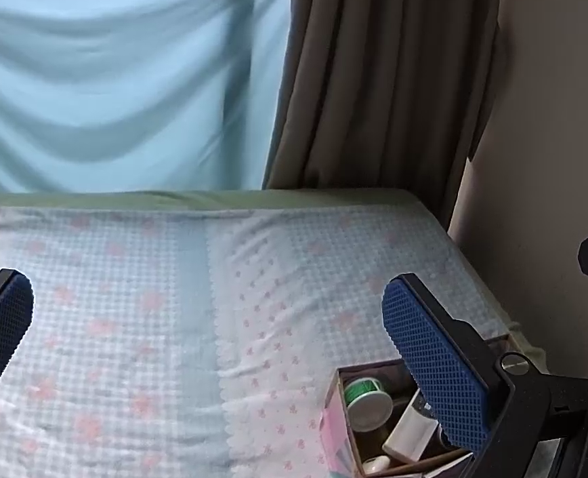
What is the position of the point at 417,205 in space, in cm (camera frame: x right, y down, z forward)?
(33.7, -8.1, 110.3)

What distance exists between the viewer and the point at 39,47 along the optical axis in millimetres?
884

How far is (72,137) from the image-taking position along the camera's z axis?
3.507 ft

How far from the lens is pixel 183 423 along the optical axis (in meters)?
0.577

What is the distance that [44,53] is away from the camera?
0.899 m

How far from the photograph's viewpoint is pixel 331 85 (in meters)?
0.971

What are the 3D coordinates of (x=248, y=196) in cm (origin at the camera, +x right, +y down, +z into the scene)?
(-11.4, -10.7, 104.3)

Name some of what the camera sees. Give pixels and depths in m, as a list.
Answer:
- bed [108,352]: 0.642 m
- hanging blue cloth [88,67]: 0.961 m

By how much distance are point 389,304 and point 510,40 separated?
1078 millimetres

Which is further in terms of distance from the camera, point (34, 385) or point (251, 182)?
point (251, 182)

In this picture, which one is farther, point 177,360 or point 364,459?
point 177,360

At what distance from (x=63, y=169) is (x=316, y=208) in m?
0.765

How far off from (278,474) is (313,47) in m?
0.858

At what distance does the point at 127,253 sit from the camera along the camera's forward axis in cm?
82.4

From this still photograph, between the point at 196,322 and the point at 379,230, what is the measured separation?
0.492m

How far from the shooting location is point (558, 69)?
0.773 meters

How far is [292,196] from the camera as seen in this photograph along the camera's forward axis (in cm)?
107.6

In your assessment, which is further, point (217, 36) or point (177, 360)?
point (217, 36)
